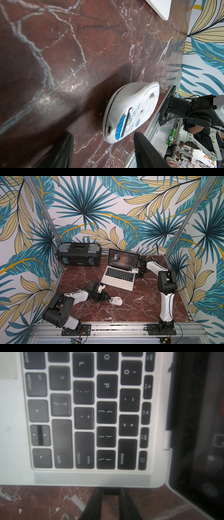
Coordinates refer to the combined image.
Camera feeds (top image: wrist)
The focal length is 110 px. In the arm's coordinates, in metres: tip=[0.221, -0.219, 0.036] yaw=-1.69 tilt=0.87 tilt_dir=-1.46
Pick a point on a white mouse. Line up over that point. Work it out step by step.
White mouse: pixel (132, 109)
Where the gripper would land: (85, 123)
Error right in the image ≈ 0.038 m
Error up in the image ≈ 0.009 m
Image right, in the arm's axes = (cos(yaw), sin(yaw)) = (cos(-1.69), sin(-1.69)) = (-0.119, -0.993)
Image up, in the arm's axes = (-sin(yaw), cos(yaw)) = (0.993, -0.119)
Move = error right × image right + error up × image up = 0.038 × (-0.119, -0.993) + 0.009 × (0.993, -0.119) = (0.004, -0.039) m
Goal = tip + move = (0.221, -0.219) + (0.004, -0.039) = (0.225, -0.258) m
Distance to move = √(0.004² + (-0.039)²) = 0.039 m
Lined up before the move (within 0.02 m)? 0.039 ≥ 0.02, so no
